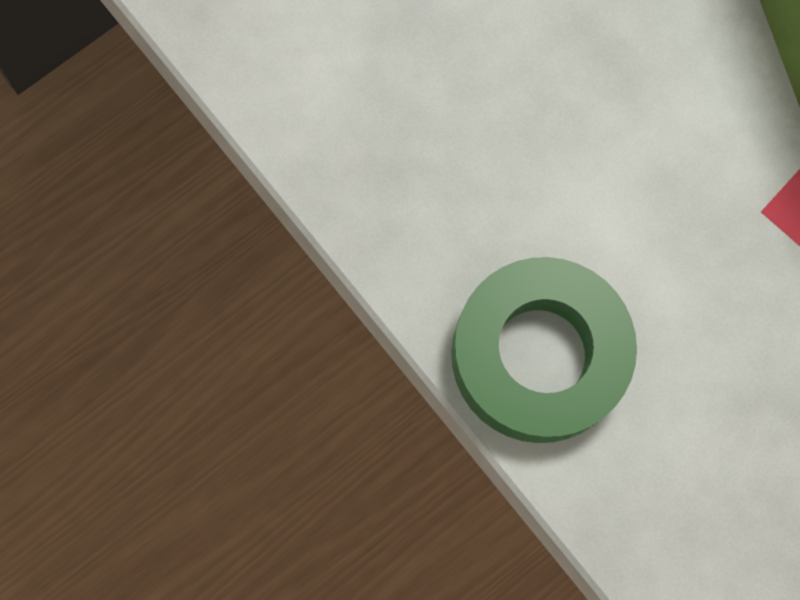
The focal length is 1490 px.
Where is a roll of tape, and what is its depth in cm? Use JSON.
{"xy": [565, 300], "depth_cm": 50.2}
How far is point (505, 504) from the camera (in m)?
1.300
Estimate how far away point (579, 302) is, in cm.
50.2
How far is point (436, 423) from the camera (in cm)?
131.3
